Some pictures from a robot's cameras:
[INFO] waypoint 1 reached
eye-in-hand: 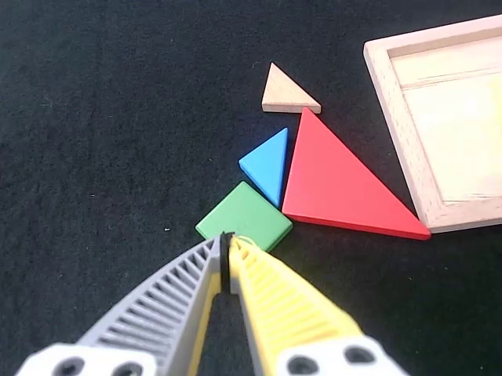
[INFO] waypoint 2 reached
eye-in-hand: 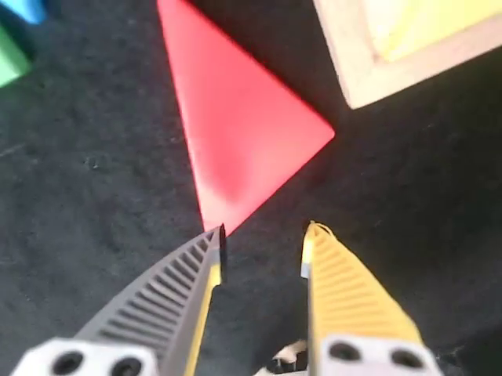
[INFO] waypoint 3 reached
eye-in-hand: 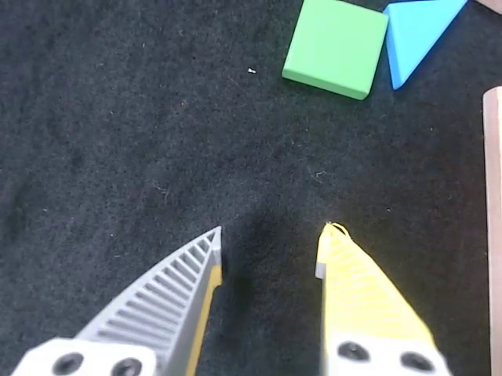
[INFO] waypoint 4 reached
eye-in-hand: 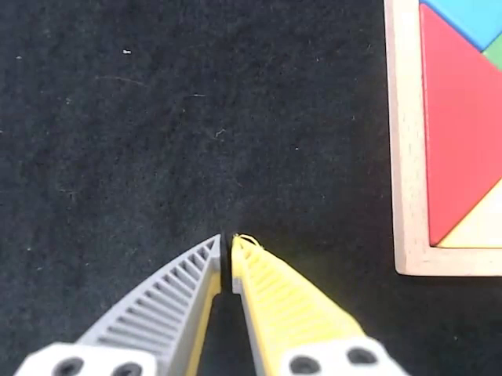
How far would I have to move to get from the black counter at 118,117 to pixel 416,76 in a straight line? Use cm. About 12.3 cm
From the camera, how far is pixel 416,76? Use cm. About 14.2 cm
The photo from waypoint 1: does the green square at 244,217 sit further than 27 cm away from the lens Nope
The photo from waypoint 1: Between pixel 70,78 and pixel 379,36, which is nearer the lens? Pixel 379,36
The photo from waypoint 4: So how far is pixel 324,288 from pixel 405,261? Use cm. About 3.2 cm
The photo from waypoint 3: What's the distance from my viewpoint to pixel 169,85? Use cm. About 14.6 cm
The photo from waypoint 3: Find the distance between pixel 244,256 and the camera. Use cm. About 13.8 cm
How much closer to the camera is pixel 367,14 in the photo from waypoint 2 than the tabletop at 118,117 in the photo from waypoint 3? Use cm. 4.4 cm
